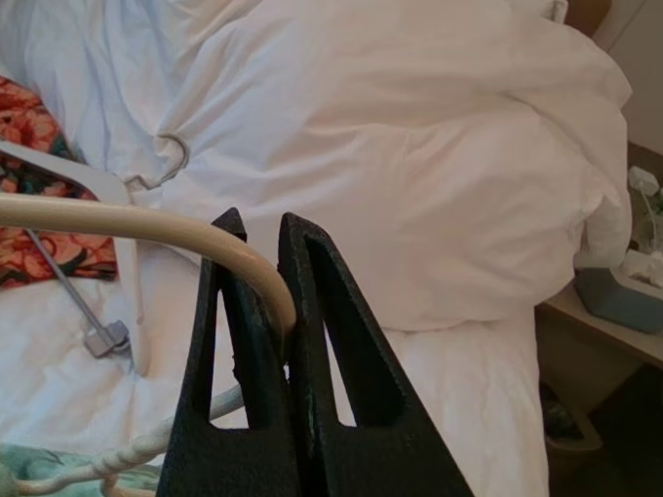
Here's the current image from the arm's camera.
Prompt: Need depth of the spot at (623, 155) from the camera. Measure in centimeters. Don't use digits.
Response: One hundred fifteen centimetres

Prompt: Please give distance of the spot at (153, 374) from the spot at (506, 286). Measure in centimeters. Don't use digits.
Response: Fifty-five centimetres

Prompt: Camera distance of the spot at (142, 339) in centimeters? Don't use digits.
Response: Seventy-one centimetres

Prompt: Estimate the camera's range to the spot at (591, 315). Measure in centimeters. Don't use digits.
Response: One hundred forty-one centimetres

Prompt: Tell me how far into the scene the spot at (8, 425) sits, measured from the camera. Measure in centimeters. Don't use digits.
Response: Fifty-seven centimetres

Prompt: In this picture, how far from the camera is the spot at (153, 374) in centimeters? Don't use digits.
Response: Seventy centimetres

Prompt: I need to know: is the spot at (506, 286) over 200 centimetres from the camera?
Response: No

